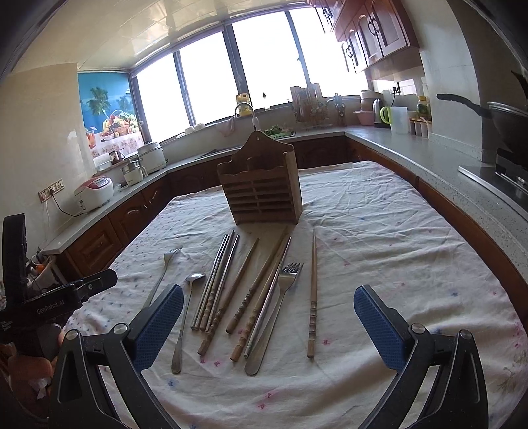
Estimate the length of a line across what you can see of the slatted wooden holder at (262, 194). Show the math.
True span ≈ 19.4 cm
Opposite edges: (251, 132), (265, 222)
Apparent span = √((265 - 251)² + (222 - 132)²) = 91 px
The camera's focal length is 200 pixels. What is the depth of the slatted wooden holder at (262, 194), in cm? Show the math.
Depth = focal length × true span / apparent span = 200 × 19.4 / 91 = 42.6 cm
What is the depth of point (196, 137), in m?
1.89
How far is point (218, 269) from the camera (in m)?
0.32
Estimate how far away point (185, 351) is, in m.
0.19
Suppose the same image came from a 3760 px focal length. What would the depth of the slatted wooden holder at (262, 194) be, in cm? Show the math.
Depth = focal length × true span / apparent span = 3760 × 19.4 / 91 = 801.6 cm
